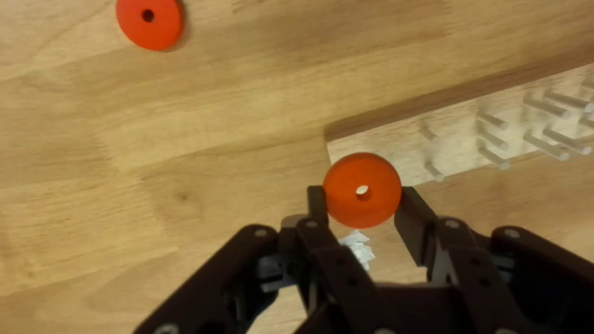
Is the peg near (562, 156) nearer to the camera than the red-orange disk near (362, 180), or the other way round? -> The red-orange disk
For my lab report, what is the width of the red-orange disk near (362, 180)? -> 3.4 cm
